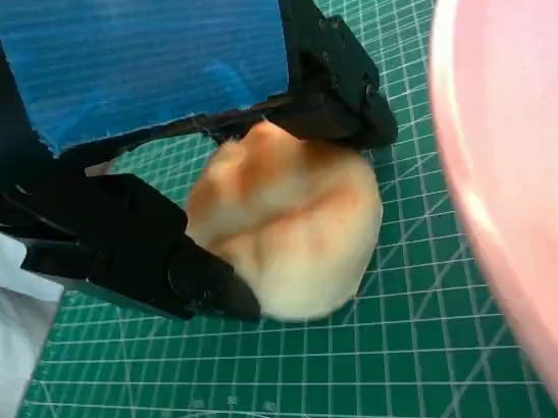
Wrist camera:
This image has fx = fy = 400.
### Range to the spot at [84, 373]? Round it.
Approx. 19 centimetres

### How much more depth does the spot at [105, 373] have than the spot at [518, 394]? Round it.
Approx. 7 centimetres

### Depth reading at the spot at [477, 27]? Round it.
Approx. 7 centimetres

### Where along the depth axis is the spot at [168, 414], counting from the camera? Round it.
Approx. 16 centimetres

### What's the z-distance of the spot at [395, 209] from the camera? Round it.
Approx. 16 centimetres

